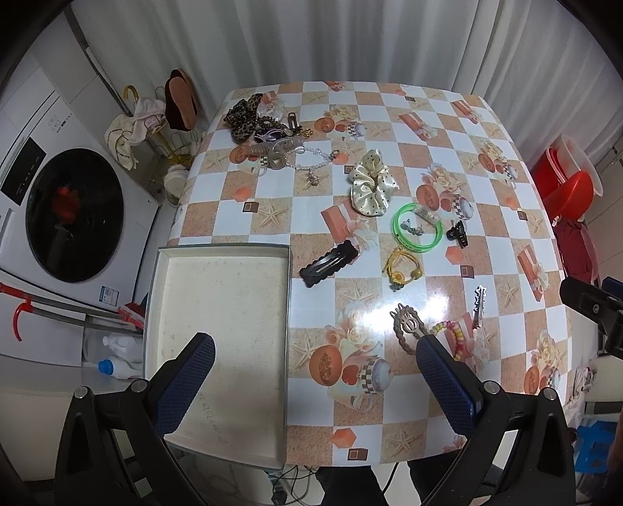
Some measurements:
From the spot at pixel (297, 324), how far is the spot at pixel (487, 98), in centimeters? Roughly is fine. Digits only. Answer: 106
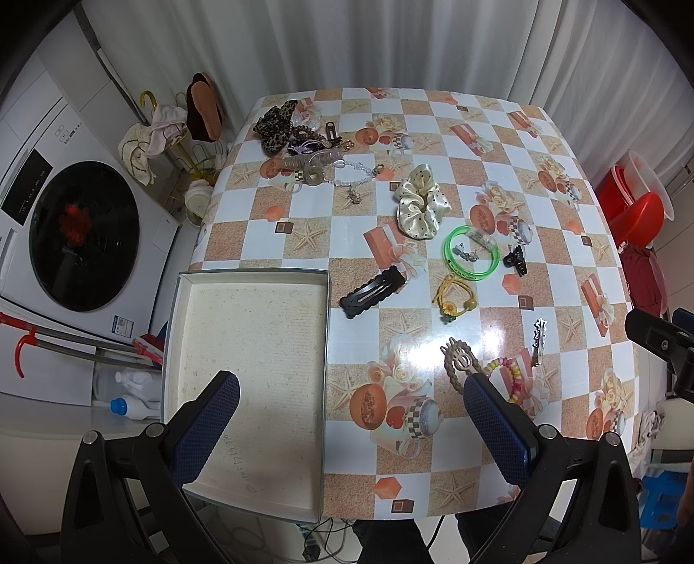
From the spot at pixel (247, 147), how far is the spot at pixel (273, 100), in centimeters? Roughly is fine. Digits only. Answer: 18
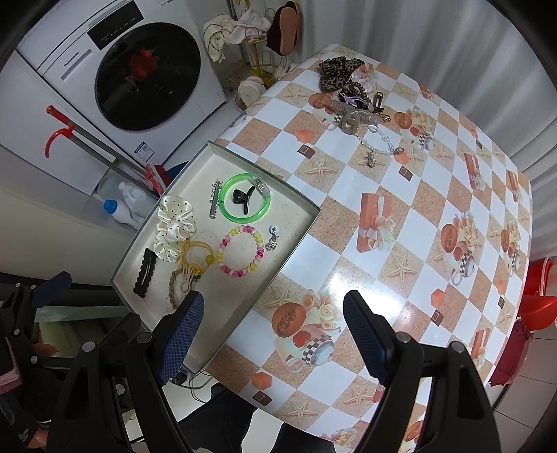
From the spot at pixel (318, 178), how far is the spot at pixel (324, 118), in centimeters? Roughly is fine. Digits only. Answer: 13
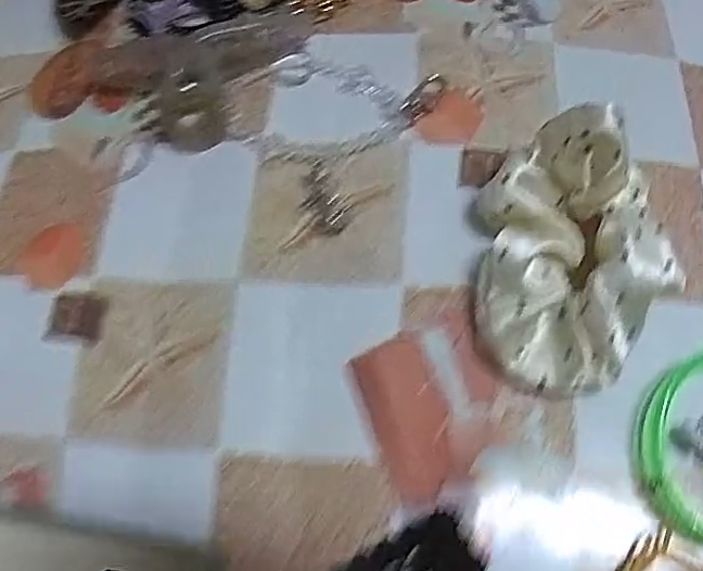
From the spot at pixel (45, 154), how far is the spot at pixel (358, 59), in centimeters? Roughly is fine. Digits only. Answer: 15
